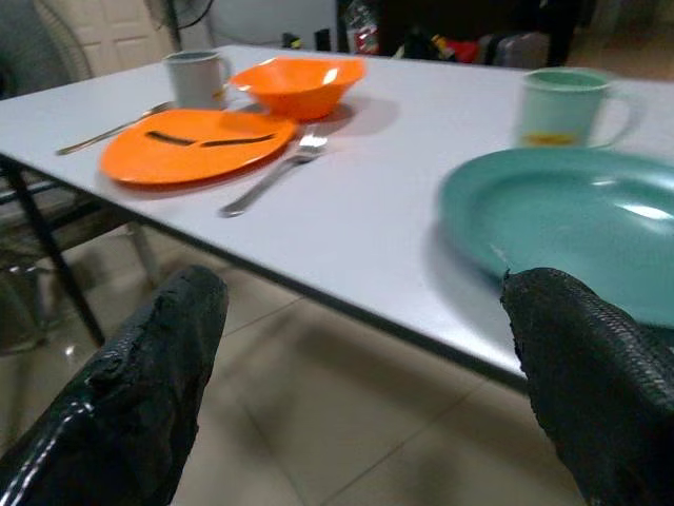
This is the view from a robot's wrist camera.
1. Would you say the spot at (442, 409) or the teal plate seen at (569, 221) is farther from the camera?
spot at (442, 409)
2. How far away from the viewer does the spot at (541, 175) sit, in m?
0.365
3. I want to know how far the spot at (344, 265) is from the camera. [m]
0.313
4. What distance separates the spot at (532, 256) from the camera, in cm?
29.7
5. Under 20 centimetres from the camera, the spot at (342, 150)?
Nope
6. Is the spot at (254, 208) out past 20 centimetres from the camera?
Yep
